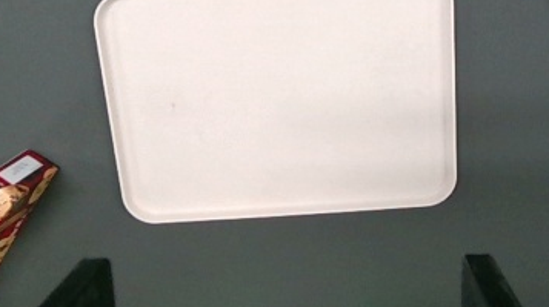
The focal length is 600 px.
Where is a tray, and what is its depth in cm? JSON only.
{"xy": [279, 94], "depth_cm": 64.1}
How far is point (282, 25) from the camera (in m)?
0.626
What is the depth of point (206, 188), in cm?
66.2
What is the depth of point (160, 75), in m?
0.634
